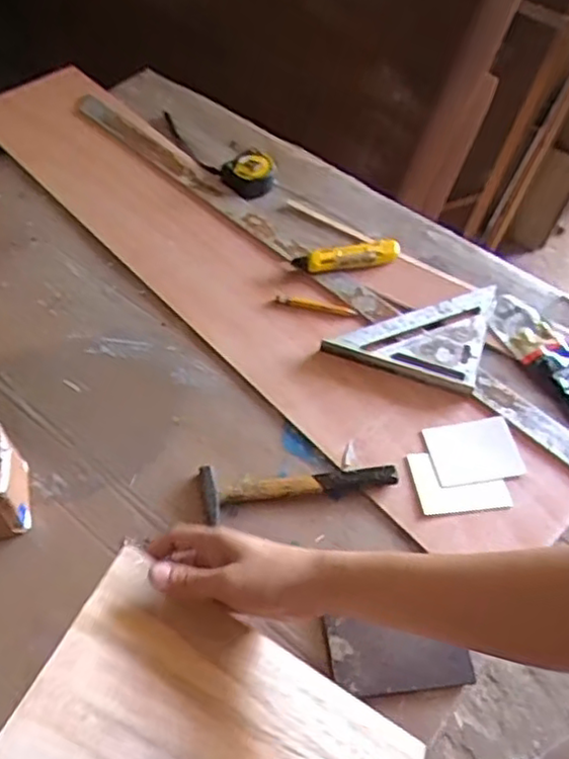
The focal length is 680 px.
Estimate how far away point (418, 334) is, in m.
0.82
